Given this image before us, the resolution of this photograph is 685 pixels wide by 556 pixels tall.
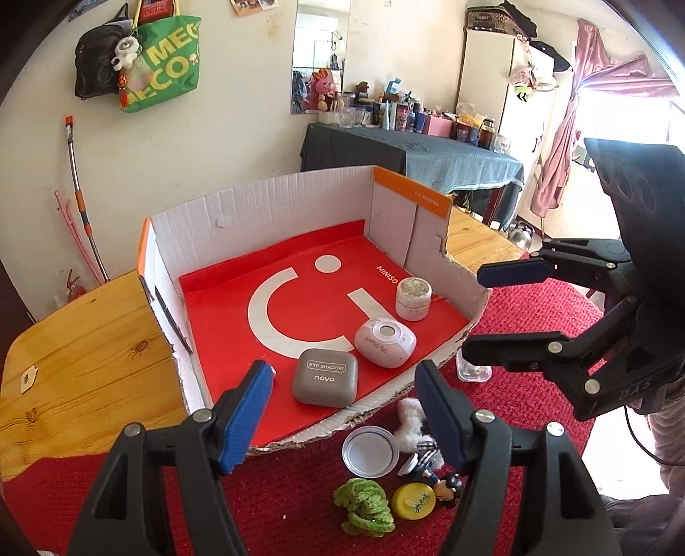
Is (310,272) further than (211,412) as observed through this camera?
Yes

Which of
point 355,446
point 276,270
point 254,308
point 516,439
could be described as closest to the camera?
point 516,439

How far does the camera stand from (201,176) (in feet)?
3.23

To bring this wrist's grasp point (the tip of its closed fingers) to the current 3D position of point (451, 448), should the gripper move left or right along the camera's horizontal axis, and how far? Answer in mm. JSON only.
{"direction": "right", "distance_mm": 34}

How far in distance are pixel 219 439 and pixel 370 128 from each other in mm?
1310

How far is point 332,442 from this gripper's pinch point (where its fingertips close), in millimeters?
86

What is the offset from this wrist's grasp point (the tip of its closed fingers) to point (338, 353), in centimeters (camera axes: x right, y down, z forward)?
(-0.3, 1.1, 7.6)

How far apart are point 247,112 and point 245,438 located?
1.27 meters

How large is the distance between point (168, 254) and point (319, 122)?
1.21 metres

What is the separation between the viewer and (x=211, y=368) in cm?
20.7

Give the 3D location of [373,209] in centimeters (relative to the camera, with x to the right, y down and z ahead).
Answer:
(4.1, -11.9, 34.5)

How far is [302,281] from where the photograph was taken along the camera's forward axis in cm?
29.9

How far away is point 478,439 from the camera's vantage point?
64 mm

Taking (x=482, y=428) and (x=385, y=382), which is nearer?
(x=482, y=428)

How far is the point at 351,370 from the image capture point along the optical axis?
19.4 cm

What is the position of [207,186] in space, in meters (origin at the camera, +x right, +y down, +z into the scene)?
(-0.634, -0.518, 1.035)

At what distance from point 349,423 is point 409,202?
0.24 m

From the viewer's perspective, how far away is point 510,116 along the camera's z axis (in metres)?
1.18

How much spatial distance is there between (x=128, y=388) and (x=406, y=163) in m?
0.89

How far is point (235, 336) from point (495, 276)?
22.9 centimetres

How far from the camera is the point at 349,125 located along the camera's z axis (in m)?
1.09

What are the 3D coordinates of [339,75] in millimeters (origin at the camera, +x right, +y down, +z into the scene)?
(-19, -1116, 977)

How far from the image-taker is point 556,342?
0.285 ft

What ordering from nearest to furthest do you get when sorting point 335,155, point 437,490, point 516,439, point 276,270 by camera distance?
point 516,439
point 437,490
point 276,270
point 335,155

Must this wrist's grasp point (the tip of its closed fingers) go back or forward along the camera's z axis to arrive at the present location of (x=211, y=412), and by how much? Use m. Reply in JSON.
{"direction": "back", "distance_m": 0.057}

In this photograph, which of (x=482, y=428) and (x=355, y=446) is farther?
(x=355, y=446)

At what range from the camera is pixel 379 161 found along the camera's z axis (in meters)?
0.84
